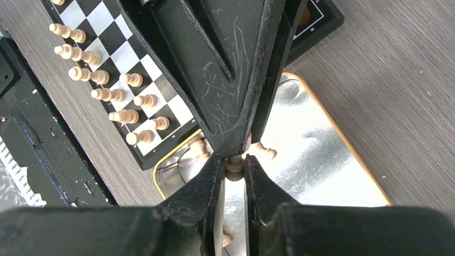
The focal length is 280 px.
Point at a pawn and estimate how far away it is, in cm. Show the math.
Pixel: (135, 138)
Opposite edges: (126, 139), (153, 135)
Size in the image = √((153 − 126)² + (139 − 135)²) = 27 px
Actual size ≈ 3.3 cm
Depth = focal length × actual size / size in the image = 280 × 3.3 / 27 = 34.2 cm
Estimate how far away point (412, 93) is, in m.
0.27
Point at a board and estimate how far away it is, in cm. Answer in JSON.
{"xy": [88, 13], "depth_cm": 36.0}
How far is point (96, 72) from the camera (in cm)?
34.3
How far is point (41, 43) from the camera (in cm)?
40.9
